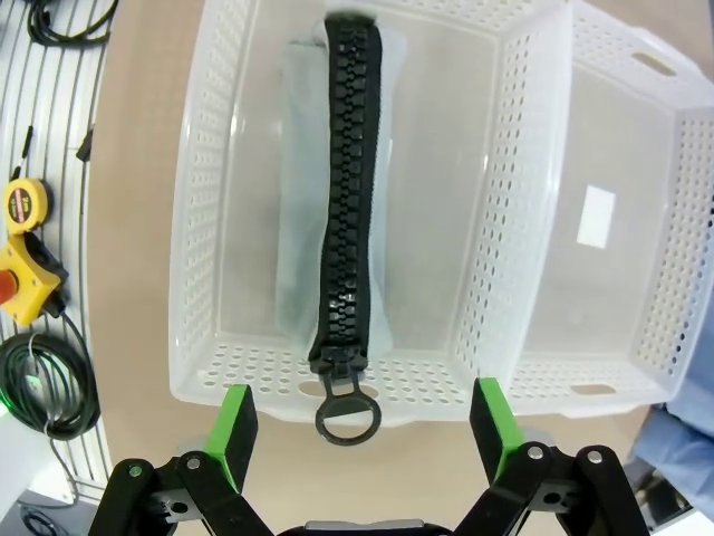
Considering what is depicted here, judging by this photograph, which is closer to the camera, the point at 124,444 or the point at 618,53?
the point at 618,53

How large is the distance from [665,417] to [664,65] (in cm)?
45.4

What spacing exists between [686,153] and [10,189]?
705mm

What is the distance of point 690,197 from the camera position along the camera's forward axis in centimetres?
28.6

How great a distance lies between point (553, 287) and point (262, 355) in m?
0.24

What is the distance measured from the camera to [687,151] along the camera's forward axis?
0.931ft

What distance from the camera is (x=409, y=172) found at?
0.28 m

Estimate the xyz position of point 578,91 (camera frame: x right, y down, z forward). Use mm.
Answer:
(186, -156, 281)

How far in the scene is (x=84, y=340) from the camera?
1.363ft

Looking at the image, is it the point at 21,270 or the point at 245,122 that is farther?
the point at 21,270

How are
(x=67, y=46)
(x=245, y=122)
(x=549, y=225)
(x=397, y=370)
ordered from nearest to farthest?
(x=549, y=225), (x=245, y=122), (x=397, y=370), (x=67, y=46)

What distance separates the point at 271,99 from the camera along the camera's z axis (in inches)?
10.26

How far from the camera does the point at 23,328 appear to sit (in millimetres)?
396

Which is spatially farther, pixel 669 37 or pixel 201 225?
pixel 669 37

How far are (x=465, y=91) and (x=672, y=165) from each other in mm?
235

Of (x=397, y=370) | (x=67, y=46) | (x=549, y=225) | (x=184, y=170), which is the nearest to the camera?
(x=184, y=170)

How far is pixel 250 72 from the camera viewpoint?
0.25m

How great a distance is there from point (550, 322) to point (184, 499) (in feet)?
1.06

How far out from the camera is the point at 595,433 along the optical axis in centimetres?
37.8

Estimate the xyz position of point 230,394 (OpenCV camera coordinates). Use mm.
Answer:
(-43, 40, 128)

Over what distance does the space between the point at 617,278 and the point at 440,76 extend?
0.24m

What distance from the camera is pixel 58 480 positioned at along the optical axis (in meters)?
0.44

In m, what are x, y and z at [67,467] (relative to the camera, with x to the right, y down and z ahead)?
(-0.434, 0.286, 0.447)
